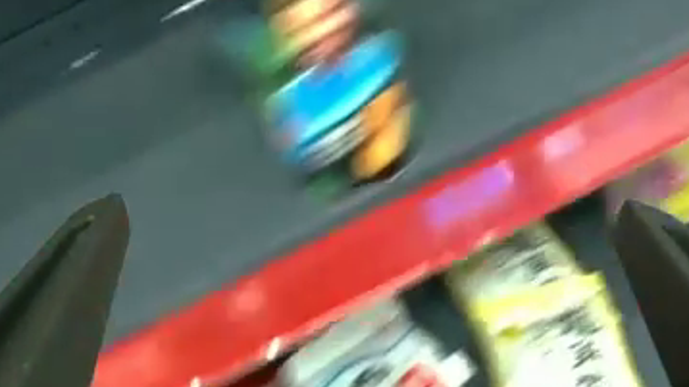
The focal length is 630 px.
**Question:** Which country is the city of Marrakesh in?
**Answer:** Morocco

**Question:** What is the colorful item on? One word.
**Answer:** Shelf

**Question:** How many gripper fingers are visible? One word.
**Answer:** Two

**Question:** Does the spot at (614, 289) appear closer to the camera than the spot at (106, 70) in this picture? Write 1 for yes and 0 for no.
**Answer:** 0

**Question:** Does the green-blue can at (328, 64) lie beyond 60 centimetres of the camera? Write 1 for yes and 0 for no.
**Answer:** 0

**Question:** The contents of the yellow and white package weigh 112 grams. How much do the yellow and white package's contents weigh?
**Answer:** The contents weigh 112 grams.

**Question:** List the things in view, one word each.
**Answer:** Can, packages, shelf, gripper

